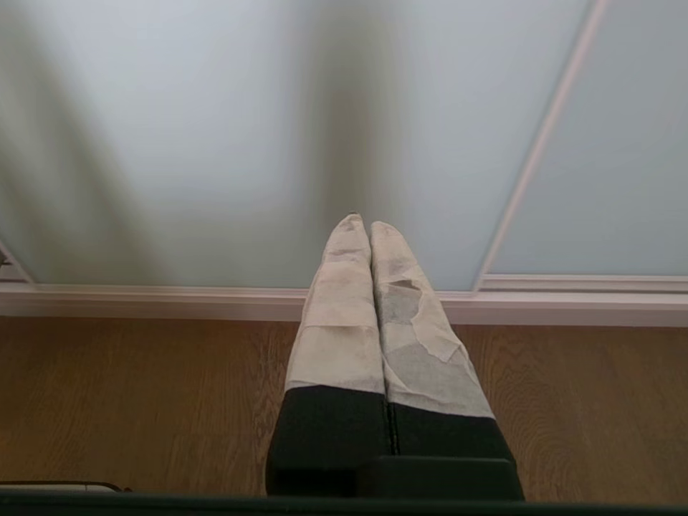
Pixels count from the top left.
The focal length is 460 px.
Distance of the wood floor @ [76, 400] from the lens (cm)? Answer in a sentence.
The wood floor @ [76, 400] has a depth from the camera of 82.1 centimeters.
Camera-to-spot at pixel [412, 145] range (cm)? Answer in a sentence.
The depth of the spot at pixel [412, 145] is 64.3 centimeters.
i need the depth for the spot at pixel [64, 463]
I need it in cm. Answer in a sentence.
The range from the camera to the spot at pixel [64, 463] is 75.3 centimeters.
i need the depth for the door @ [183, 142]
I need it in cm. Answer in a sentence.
The picture puts the door @ [183, 142] at a depth of 62.7 centimeters.
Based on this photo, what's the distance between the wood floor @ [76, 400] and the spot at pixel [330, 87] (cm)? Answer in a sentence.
The distance from the wood floor @ [76, 400] to the spot at pixel [330, 87] is 71.4 centimeters.
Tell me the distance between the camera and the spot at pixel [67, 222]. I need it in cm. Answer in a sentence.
The spot at pixel [67, 222] has a depth from the camera of 74.0 centimeters.
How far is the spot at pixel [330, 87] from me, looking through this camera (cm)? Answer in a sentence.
Along the camera's viewing axis, the spot at pixel [330, 87] is 57.1 centimeters out.
